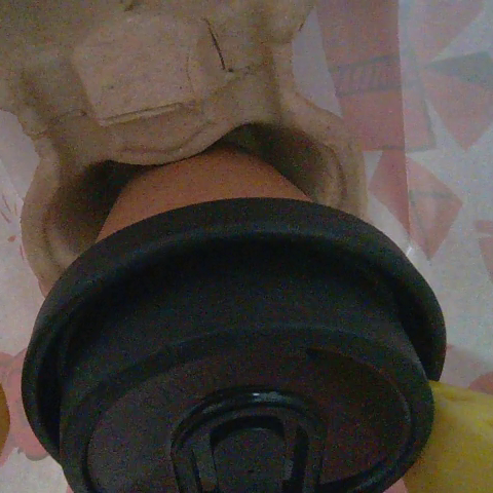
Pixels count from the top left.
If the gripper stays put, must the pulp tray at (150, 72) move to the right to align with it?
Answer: yes
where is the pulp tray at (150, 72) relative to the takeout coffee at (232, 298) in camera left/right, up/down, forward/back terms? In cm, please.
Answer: 1.7 centimeters to the left, 5.1 centimeters up, 3.2 centimeters forward
